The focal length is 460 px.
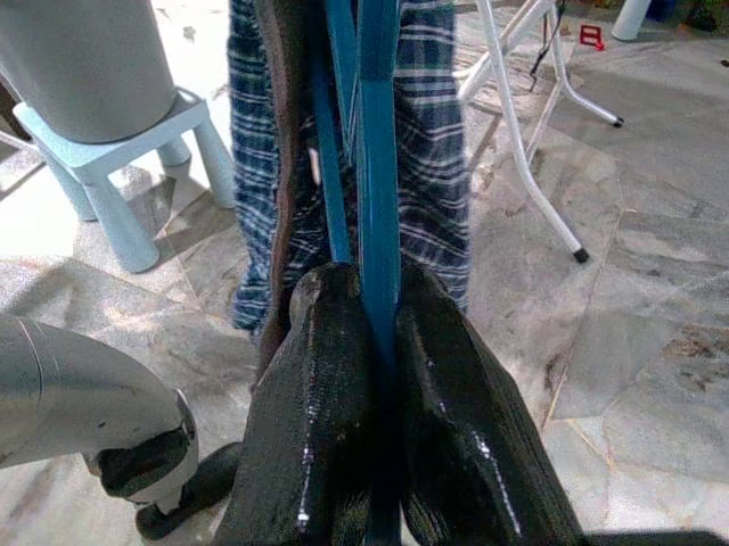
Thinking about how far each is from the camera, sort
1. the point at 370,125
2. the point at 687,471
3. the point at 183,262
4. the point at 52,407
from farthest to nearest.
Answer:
the point at 183,262 → the point at 687,471 → the point at 52,407 → the point at 370,125

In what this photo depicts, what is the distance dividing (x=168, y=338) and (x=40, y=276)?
1.226ft

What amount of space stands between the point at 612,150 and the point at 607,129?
89 mm

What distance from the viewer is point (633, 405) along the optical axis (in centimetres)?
81.8

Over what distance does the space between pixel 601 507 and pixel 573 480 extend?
0.172 feet

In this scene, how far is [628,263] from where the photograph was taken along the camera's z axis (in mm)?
1000

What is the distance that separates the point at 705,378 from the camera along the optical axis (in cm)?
84.2

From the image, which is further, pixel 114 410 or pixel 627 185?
pixel 627 185

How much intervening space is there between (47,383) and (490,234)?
0.92 meters

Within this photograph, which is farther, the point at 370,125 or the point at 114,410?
the point at 114,410

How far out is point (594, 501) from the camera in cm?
73.0

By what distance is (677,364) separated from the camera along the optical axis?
0.86 m

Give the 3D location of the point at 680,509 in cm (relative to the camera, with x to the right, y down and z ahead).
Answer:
(49.8, 37.6, 71.9)

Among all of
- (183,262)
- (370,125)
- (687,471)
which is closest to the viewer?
(370,125)

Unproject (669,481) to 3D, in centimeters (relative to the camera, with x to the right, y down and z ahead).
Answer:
(49.6, 34.5, 74.2)

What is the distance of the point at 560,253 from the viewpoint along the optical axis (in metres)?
1.02

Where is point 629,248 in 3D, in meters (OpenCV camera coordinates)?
(0.595, -0.045, 1.023)

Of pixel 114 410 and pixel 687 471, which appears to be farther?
pixel 687 471

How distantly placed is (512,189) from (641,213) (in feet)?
0.99

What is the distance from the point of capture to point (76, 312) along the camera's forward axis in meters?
0.99

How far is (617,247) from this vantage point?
3.366ft

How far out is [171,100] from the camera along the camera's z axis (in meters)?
0.94

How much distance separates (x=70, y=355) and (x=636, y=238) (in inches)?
43.30
